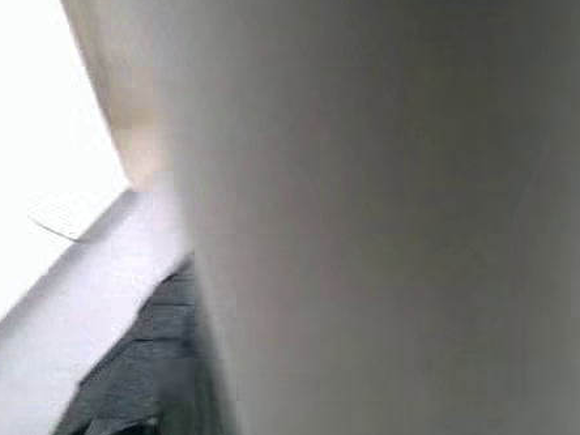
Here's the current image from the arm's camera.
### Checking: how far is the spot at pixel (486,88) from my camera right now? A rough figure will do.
4 cm

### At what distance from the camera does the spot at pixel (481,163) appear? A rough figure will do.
4 cm

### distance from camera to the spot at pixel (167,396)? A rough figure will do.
6 cm

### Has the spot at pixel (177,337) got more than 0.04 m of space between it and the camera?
Yes

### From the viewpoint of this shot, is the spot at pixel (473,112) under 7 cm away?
Yes

